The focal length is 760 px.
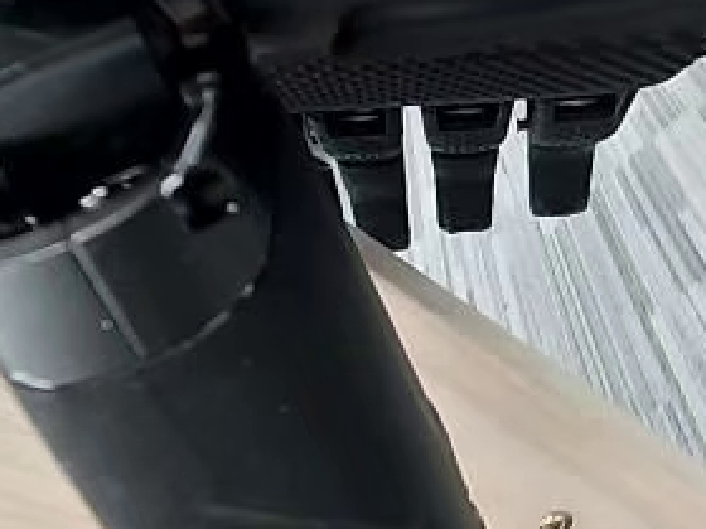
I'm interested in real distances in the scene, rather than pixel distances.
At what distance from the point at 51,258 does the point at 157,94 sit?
0.54 inches

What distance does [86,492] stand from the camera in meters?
0.062

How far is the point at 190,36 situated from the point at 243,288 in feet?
0.062

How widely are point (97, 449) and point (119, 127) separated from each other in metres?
0.025

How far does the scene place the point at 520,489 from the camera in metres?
0.107

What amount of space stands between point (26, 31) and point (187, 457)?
0.033m

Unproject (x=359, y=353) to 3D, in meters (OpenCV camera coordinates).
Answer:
(0.001, 0.007, 0.061)

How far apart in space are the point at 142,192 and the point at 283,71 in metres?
0.020

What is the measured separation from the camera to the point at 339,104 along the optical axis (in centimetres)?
7.8

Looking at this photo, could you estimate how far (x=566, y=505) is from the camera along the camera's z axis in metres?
0.109

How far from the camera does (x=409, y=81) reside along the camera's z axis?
72 millimetres

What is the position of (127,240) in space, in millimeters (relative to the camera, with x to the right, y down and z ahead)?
(-15, -2, 52)

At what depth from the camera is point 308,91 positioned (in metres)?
0.072

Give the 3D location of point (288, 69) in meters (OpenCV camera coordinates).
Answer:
(-0.005, -0.017, 0.066)

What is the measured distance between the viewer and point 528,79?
2.87 inches

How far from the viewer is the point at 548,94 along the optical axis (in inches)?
3.04

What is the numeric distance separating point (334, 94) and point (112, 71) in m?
0.025

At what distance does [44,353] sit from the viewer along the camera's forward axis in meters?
0.055
